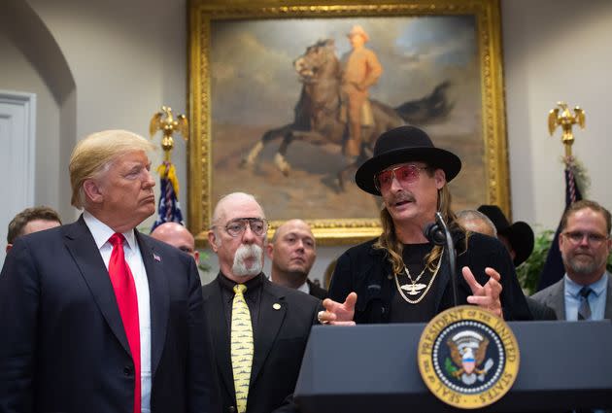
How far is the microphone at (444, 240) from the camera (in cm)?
293.4
